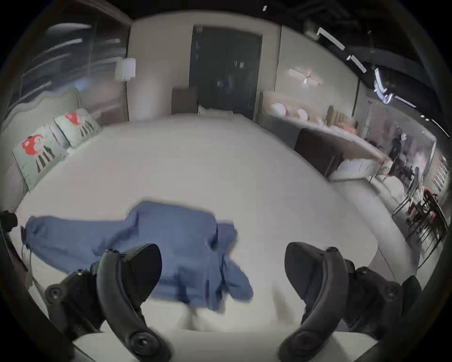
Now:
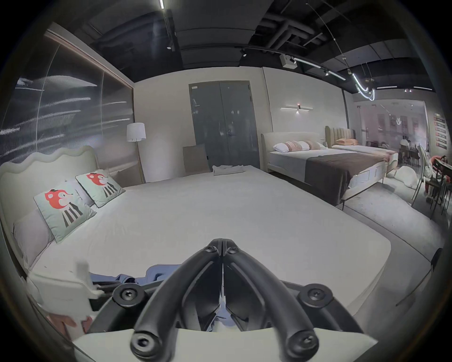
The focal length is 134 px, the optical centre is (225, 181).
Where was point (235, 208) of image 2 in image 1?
[208, 150]
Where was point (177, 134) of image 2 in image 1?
[170, 76]
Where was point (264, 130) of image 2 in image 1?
[265, 88]
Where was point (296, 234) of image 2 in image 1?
[274, 193]
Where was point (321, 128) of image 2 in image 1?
[325, 105]
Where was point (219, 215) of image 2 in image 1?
[188, 155]
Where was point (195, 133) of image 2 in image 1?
[189, 76]
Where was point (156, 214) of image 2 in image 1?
[123, 150]
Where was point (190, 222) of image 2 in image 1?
[154, 159]
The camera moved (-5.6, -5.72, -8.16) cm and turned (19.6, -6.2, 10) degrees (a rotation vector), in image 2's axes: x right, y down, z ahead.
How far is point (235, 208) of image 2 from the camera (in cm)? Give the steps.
Same point in image 1: (208, 150)
Lens distortion: small
Without the rotation = (208, 150) rotated by (-19.6, 6.2, -10) degrees = (222, 198)
Parallax in x = 222 - 235 = -13 px
Pixels from centre = 222 - 225 = -3 px
Depth = (focal length * move right - pixels from centre * move ahead) / parallax = (134 * (-5.6) - (-3) * (-8.16)) / (-13) = (-750.4 - 24.48) / (-13) = -774.88 / (-13) = 59.6 cm
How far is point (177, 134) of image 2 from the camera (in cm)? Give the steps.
Same point in image 1: (170, 76)
Lens distortion: too large to triangulate
Estimated depth ~ 272.4 cm
